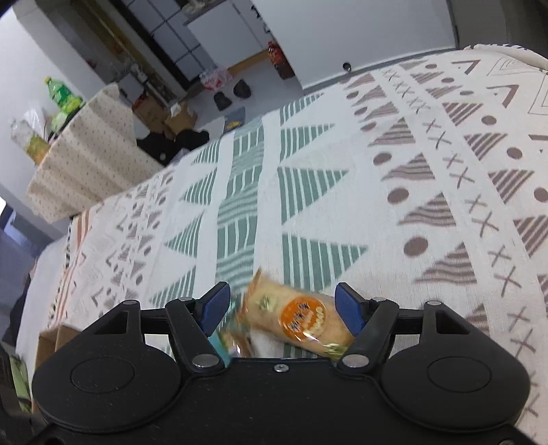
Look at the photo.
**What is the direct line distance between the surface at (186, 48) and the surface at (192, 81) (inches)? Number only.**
18.5

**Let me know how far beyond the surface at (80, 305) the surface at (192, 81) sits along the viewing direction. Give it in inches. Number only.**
91.1

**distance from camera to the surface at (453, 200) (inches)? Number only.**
6.4

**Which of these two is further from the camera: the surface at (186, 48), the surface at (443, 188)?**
surface at (186, 48)

